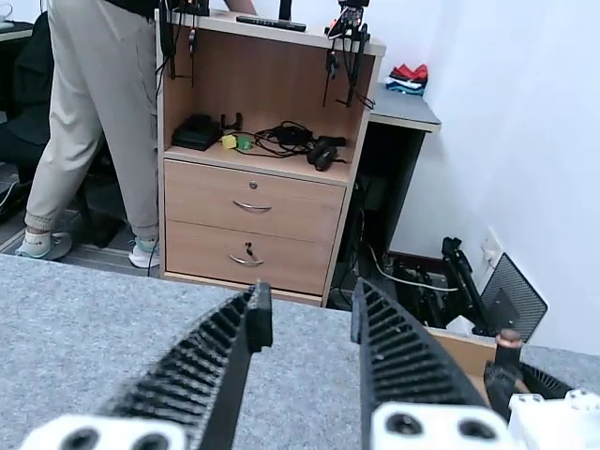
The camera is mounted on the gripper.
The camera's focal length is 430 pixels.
> How far is point (515, 30) from me, looking through this camera?
[A] 1323 millimetres [B] 823 millimetres [C] 2127 millimetres
A
> What depth does the camera see point (552, 144) at?
[A] 1864 millimetres [B] 1157 millimetres
B
> Which one is less deep in the scene, point (291, 51) or point (384, 360)?
[A] point (291, 51) [B] point (384, 360)
B
> What is the distance between the camera and point (466, 237)?
[A] 870 millimetres [B] 1609 millimetres
B
> Is point (123, 322) at a shallower depth than point (296, 192)?
[A] No [B] Yes
B
> Distance of point (466, 237) relative to point (515, 30)?
[A] 1211 millimetres [B] 422 millimetres [C] 715 millimetres
C
